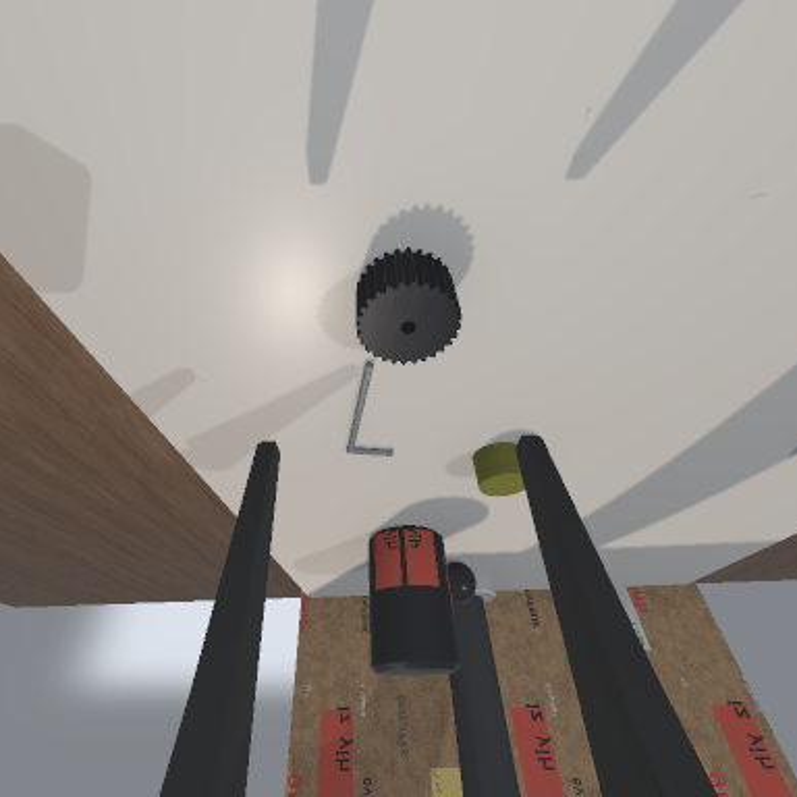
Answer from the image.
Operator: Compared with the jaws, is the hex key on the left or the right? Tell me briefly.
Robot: From what I can see, left.
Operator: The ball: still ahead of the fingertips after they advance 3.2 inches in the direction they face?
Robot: No.
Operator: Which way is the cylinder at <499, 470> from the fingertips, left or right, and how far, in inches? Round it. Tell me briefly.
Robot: That's 3 inches right.
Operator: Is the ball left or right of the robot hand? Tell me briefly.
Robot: Confirmed: right.
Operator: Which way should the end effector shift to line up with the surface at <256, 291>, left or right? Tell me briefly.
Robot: That's left.
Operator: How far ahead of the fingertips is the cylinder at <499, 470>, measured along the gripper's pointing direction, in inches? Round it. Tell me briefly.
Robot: That'd be 2 inches.
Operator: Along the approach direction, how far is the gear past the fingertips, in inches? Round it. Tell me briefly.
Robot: I'd say 2 inches.
